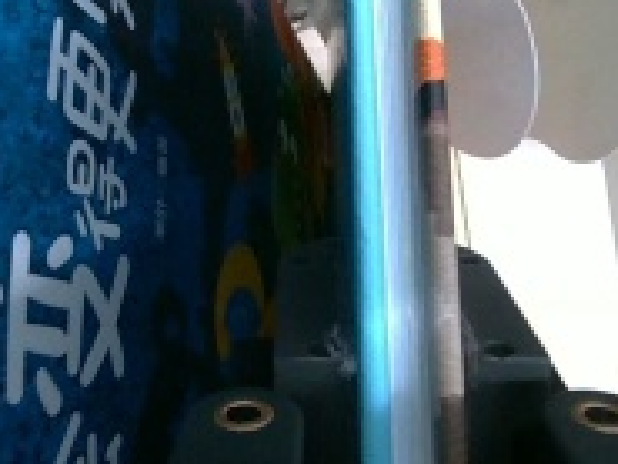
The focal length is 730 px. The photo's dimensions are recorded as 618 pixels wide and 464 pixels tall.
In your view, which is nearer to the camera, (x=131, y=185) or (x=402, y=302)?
(x=402, y=302)

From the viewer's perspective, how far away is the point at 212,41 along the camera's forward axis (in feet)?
0.593

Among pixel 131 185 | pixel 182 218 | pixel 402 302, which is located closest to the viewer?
pixel 402 302

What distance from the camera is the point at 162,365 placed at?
0.139 metres

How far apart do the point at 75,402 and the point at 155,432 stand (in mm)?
23

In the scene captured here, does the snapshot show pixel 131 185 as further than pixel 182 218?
No

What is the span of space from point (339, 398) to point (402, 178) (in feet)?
0.083

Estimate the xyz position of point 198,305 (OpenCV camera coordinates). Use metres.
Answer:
(-0.024, 0.016, 0.158)

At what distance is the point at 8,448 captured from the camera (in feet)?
0.307

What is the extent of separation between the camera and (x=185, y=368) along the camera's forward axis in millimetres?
149

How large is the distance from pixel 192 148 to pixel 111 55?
34 mm

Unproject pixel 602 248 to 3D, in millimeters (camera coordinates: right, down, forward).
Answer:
(157, 9, 387)

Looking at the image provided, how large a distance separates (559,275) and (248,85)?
0.236 meters

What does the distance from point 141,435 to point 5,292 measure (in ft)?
0.129

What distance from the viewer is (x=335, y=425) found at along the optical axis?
0.262 feet

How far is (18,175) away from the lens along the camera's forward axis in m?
0.102

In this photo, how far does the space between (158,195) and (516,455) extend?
3.57 inches

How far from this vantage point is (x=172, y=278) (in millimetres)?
147

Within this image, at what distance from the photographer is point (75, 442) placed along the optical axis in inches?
4.26

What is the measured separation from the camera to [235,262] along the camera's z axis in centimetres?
18.3

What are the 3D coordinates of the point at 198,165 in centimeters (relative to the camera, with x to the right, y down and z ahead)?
(-2.5, -1.5, 16.6)

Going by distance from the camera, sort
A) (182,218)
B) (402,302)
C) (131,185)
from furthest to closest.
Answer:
(182,218), (131,185), (402,302)
